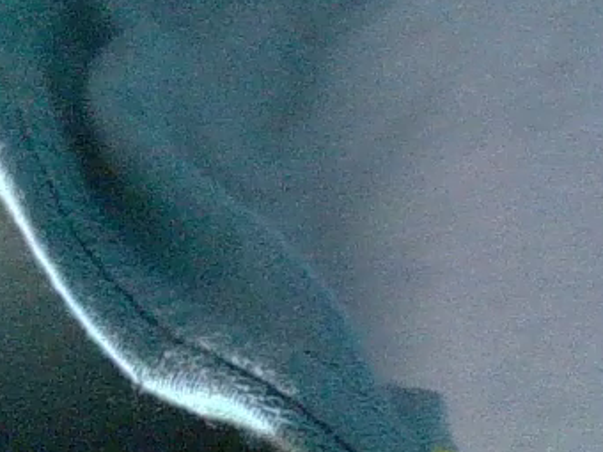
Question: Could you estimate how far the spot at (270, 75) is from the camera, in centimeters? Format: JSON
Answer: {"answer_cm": 19.8}

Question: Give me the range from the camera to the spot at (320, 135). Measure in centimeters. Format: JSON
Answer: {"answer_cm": 20.9}

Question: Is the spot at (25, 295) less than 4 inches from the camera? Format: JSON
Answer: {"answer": false}

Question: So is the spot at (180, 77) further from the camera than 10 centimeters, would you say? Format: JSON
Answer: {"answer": true}

